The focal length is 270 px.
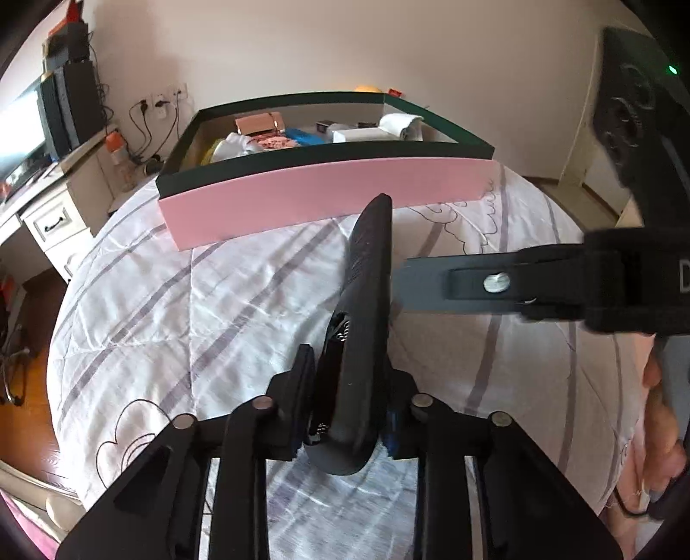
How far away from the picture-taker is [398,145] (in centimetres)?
16.9

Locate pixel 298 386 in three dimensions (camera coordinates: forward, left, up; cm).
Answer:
(8.5, 1.4, -3.5)

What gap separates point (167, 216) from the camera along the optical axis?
147 mm

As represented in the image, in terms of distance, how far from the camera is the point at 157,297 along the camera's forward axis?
0.138 m

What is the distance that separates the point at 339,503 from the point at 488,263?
0.334ft

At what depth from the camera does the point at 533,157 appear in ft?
5.801

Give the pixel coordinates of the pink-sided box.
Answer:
(327, 194)

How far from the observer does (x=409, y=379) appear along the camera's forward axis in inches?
3.57

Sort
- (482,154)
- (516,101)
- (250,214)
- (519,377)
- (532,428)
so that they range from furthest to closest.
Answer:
(516,101) > (482,154) > (250,214) > (519,377) > (532,428)

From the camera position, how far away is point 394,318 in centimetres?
13.8

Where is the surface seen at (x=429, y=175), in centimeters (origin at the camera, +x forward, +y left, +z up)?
(19.4, -7.3, 8.8)

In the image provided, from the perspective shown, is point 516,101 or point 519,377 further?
point 516,101

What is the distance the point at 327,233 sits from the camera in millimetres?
181

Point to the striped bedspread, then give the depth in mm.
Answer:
(172, 310), 133 mm

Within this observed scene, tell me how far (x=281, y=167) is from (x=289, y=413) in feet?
0.465

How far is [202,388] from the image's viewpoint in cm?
10.6

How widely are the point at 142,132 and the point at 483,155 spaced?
133.2 cm

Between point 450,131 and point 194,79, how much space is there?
116.5 cm

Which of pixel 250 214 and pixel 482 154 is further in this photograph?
pixel 482 154
